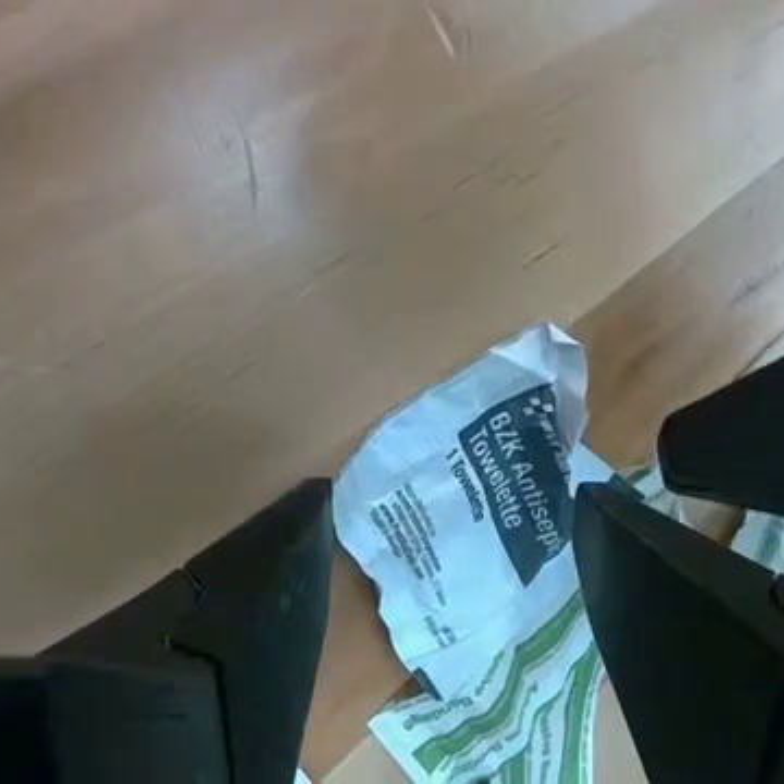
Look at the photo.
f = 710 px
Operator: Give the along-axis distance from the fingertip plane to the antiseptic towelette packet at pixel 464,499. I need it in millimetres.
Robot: 6 mm.
